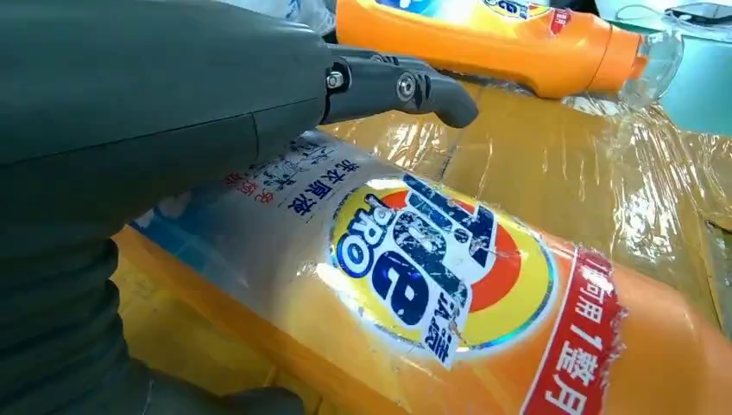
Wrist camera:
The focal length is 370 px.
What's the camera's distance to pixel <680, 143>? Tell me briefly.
Close to 22.8 cm.

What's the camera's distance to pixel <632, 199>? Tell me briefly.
Close to 19.0 cm.

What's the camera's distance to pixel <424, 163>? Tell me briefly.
Close to 20.6 cm.

